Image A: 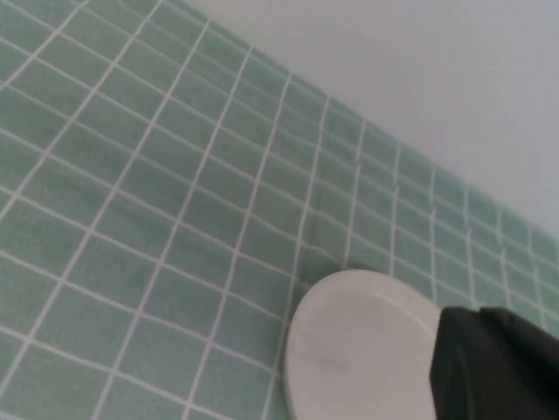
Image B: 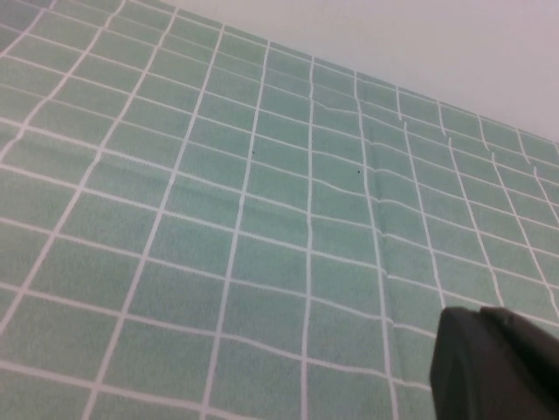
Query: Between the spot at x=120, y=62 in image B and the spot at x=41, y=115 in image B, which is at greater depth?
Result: The spot at x=120, y=62 in image B is the farther one.
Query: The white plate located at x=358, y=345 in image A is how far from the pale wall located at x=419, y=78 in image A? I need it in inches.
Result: About 14.0 inches apart.
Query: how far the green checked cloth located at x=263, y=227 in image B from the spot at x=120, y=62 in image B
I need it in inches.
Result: Looks like 9.1 inches.
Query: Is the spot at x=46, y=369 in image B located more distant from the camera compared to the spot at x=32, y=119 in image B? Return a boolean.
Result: false
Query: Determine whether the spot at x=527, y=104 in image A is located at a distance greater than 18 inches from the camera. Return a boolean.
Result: true
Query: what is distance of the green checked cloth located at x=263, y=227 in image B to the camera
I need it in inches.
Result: The green checked cloth located at x=263, y=227 in image B sits about 15.5 inches away.
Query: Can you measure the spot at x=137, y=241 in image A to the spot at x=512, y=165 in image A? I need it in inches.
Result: roughly 20.7 inches
